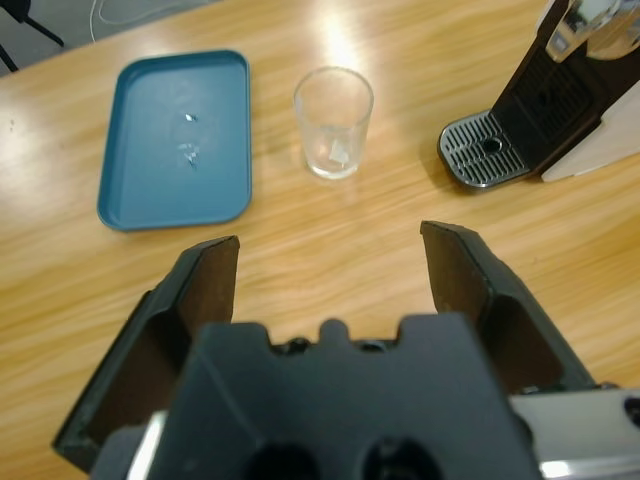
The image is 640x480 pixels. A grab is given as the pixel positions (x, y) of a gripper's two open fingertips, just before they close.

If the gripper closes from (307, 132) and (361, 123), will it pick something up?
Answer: No

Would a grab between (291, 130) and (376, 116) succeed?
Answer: Yes

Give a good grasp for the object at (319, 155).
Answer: [[287, 119], [379, 117]]

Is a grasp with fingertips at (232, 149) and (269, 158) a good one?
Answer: Yes

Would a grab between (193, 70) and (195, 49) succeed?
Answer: Yes

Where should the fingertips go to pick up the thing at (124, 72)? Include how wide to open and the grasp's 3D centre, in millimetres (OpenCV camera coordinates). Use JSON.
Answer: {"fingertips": [[102, 144], [125, 141]], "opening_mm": 29, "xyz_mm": [-255, -139, 354]}

